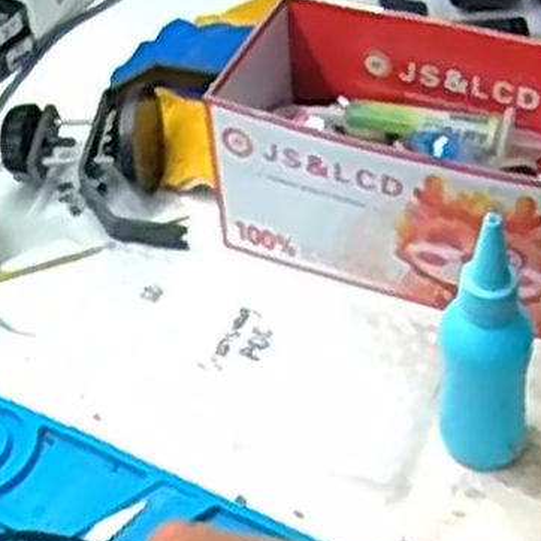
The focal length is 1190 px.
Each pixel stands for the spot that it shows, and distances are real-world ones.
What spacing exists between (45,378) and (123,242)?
9.1cm

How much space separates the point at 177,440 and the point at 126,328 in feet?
0.207

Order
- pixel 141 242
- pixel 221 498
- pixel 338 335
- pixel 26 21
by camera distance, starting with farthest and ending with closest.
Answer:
pixel 26 21
pixel 141 242
pixel 338 335
pixel 221 498

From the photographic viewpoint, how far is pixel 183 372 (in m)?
0.527

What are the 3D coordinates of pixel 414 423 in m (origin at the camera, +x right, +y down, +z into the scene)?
(0.062, 0.065, 0.516)

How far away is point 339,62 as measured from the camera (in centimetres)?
60.9

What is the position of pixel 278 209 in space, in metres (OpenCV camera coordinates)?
(0.004, -0.029, 0.563)

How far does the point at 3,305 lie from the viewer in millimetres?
582

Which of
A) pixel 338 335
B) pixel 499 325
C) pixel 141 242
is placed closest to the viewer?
pixel 499 325

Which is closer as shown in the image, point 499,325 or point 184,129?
point 499,325

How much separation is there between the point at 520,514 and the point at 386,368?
8.7 cm

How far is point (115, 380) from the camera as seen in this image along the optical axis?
0.533 m

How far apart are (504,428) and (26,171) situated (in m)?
0.288

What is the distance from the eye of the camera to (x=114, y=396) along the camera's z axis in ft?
1.737

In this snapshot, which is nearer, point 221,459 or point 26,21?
point 221,459

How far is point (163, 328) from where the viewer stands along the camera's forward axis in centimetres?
54.3

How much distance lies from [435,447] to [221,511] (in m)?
0.092

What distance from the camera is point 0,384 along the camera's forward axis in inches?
21.38

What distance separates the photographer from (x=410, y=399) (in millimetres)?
522

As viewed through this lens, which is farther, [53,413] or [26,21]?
[26,21]

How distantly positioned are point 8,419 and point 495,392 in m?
0.210

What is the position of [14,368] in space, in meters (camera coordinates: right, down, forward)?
(-0.116, 0.044, 0.548)

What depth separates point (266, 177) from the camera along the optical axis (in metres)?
0.550
